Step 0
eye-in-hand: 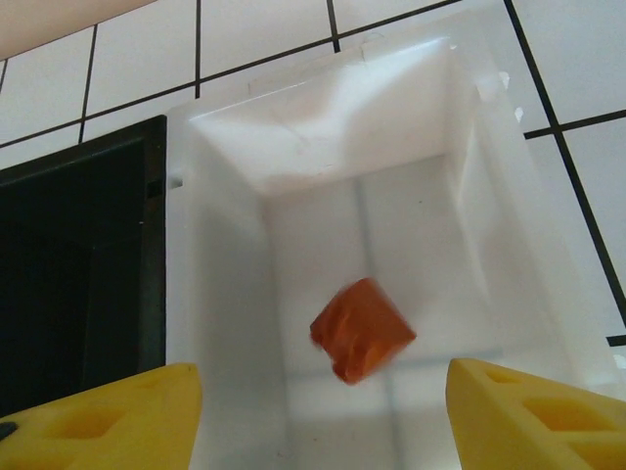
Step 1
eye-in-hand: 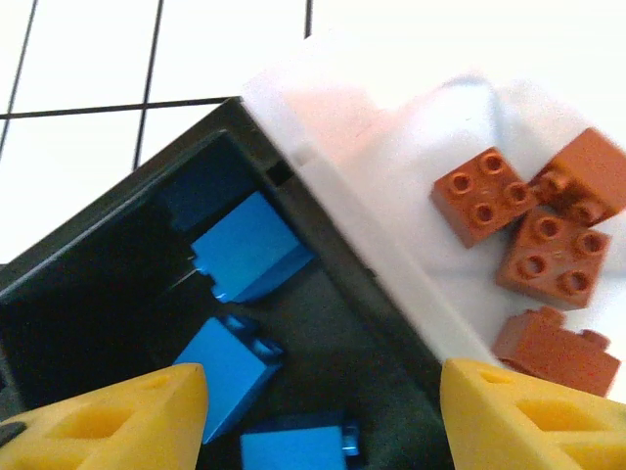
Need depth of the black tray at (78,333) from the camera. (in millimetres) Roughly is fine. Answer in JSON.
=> {"answer_mm": 150}
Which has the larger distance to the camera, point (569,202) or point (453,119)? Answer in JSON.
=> {"answer": "point (453,119)"}
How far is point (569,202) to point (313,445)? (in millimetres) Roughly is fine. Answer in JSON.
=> {"answer_mm": 142}
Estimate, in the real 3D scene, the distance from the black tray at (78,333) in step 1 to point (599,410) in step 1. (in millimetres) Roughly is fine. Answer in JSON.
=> {"answer_mm": 164}
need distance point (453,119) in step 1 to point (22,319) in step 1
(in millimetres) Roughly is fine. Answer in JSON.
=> {"answer_mm": 204}
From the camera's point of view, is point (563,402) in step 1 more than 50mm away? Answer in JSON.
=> {"answer": true}
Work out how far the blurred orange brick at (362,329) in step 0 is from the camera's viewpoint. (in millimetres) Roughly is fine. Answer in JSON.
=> {"answer_mm": 160}
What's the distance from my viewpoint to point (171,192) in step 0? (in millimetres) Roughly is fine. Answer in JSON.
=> {"answer_mm": 143}
